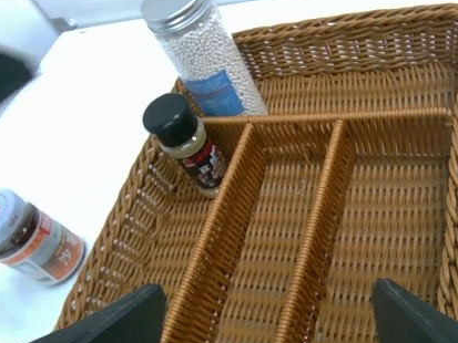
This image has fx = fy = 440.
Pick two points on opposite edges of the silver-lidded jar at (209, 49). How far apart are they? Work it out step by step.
True span ≈ 5.4 cm
Edges: (176, 66), (232, 38)
Span in pixels = √((232 - 176)² + (66 - 38)²) = 63 px
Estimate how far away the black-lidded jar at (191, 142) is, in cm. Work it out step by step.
True span ≈ 3.4 cm
Edges: (174, 156), (206, 130)
Span in pixels = √((206 - 174)² + (156 - 130)²) = 41 px
Depth = focal length · true span / span in pixels = 440 · 3.4 / 41 = 36.5 cm
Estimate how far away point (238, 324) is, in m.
0.348
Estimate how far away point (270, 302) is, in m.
0.349
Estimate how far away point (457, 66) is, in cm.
39.6
